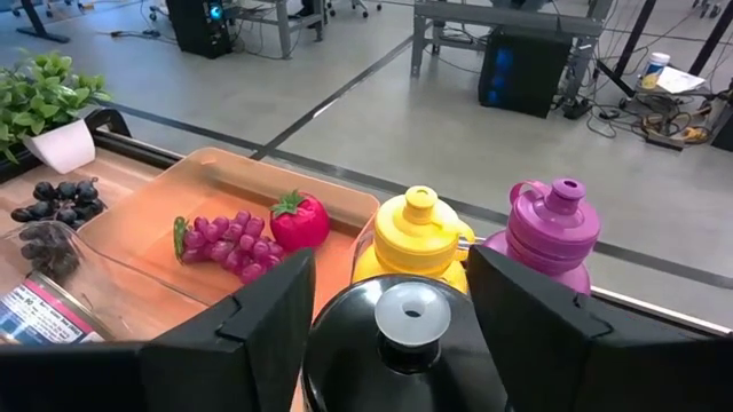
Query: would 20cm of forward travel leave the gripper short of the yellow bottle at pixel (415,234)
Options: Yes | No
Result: No
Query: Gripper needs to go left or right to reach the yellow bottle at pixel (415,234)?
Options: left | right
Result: right
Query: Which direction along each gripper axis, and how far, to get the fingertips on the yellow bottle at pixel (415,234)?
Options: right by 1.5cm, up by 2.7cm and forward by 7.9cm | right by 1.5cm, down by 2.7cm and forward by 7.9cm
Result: right by 1.5cm, down by 2.7cm and forward by 7.9cm
